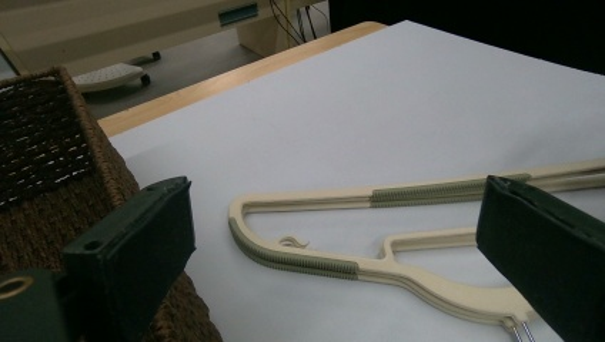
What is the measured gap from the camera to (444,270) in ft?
0.82

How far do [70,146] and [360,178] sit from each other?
30.9 cm

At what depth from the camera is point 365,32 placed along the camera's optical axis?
667mm

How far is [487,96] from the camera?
1.414ft

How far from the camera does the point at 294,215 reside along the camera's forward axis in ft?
0.97

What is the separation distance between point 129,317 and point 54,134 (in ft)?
1.10

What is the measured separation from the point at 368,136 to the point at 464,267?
18.5 cm

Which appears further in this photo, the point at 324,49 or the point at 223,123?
the point at 324,49

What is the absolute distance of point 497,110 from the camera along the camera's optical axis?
0.41 m

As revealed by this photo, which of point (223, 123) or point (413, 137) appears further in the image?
point (223, 123)

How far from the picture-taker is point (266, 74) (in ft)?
1.82

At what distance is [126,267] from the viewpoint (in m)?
0.06

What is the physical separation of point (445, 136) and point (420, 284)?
0.668 ft

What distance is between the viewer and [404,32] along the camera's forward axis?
61.6cm

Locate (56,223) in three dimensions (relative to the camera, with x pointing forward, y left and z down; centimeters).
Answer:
(29.7, 23.8, 5.0)

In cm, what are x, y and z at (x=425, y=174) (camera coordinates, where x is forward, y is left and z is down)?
(32.8, -13.0, 0.4)

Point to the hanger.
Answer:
[307, 260]

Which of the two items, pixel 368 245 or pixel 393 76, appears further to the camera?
pixel 393 76
